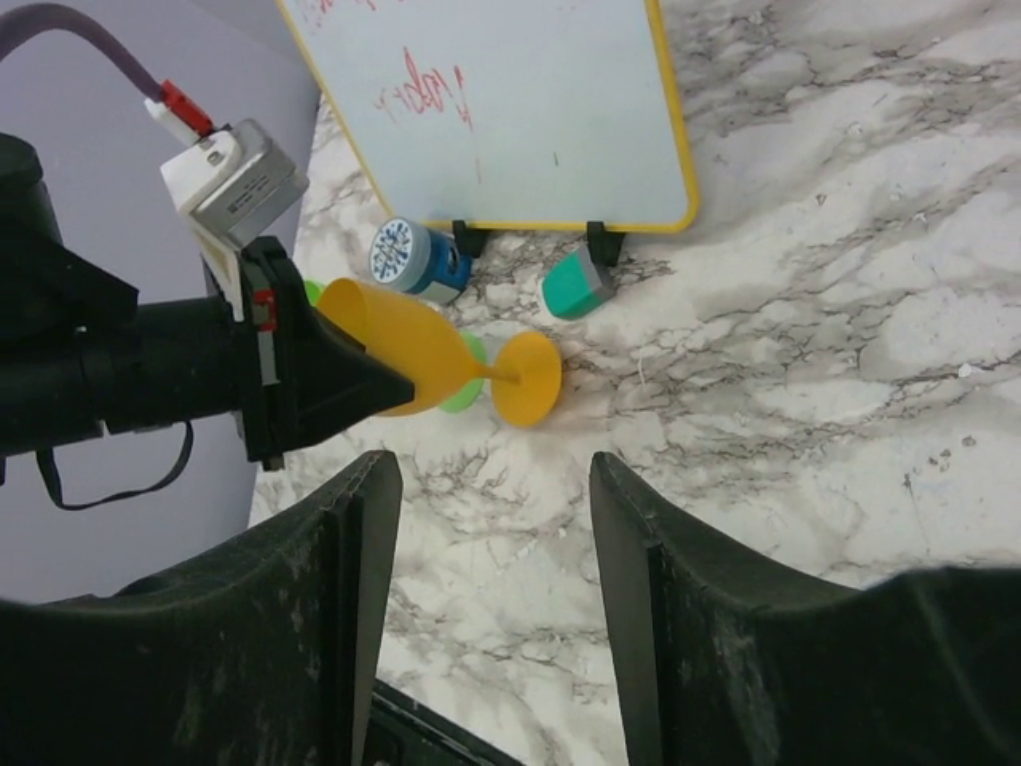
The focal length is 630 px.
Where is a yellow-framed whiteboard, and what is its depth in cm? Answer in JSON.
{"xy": [487, 112], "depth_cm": 45.5}
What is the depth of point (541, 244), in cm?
53.4
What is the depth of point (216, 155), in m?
0.234
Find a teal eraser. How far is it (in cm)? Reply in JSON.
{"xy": [576, 286], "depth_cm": 47.6}
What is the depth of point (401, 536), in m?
0.596
